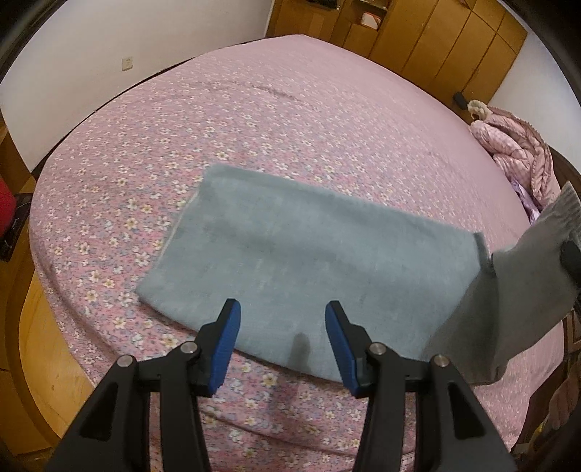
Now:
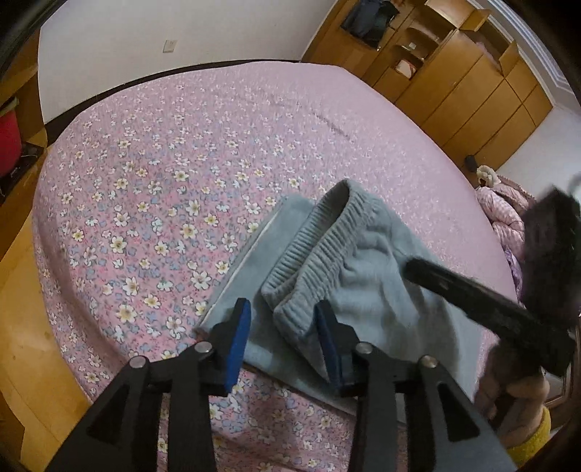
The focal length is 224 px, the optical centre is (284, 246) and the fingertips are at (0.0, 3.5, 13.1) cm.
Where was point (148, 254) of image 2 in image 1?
[104, 249]
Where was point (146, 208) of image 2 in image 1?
[99, 215]
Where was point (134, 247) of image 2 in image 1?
[94, 247]
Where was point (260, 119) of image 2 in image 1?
[194, 109]
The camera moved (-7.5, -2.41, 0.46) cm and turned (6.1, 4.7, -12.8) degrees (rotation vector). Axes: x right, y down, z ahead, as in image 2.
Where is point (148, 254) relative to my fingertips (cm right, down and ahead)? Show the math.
Same point in image 1: (104, 249)
Lens distortion: too large to triangulate
Depth ≈ 12.9 cm
Right of the camera ≈ -9.1 cm
Down from the camera ≈ 0.5 cm
Offset = (right, down, depth) - fingertips = (-9.1, 0.5, 12.9) - (0.0, 3.5, 13.1) = (-9.1, -3.0, -0.2) cm
Between the fingers? no
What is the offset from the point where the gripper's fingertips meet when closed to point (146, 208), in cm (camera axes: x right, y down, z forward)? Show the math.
Same point in image 1: (99, 215)
Lens distortion: too large to triangulate
Depth ≈ 14.3 cm
Right of the camera ≈ -10.4 cm
Down from the camera ≈ -2.9 cm
Offset = (right, down, depth) - fingertips = (-10.4, -2.9, 14.3) - (0.0, 3.5, 13.1) = (-10.4, -6.4, 1.2) cm
Between the fingers? no
